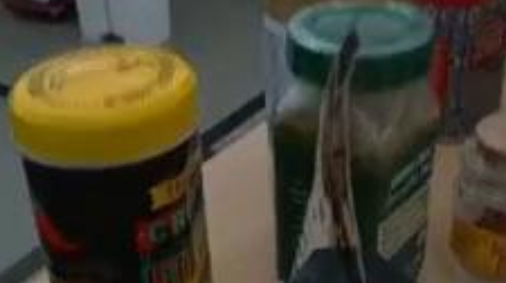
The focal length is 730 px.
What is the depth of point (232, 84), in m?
2.567
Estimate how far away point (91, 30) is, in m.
2.896
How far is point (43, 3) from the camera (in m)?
3.056
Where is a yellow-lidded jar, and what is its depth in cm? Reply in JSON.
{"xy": [106, 99], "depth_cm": 17.8}
